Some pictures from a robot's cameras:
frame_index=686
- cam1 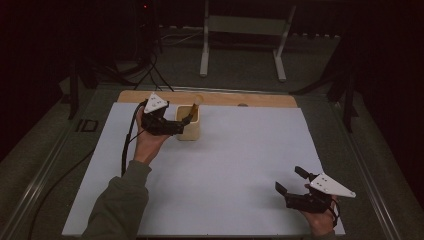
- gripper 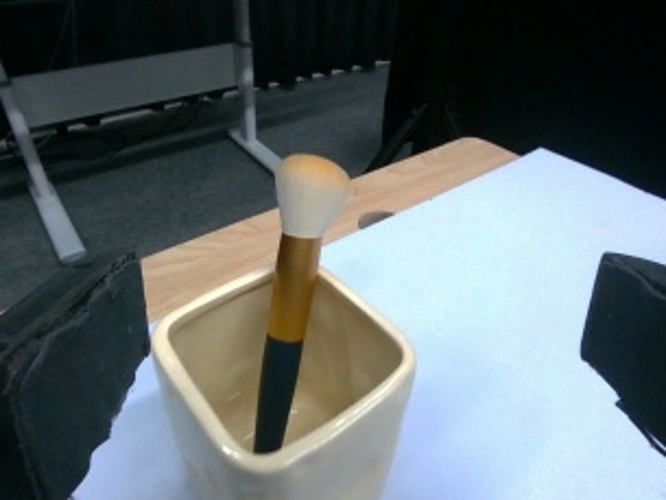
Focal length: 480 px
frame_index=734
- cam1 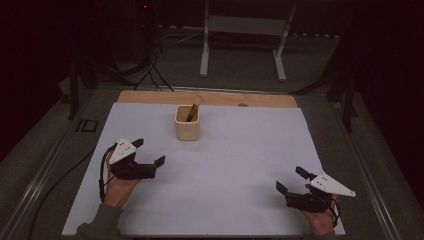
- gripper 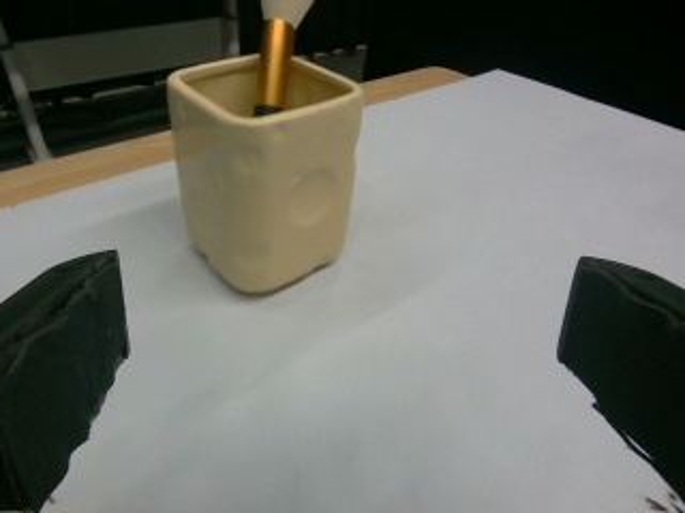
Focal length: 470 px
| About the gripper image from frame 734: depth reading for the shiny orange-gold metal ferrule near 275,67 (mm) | 258 |
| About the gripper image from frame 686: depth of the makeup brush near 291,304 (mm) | 203 |
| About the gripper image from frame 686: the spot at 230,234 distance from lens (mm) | 449 |
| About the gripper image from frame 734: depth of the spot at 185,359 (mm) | 233 |
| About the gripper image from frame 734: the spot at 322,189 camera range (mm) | 247 |
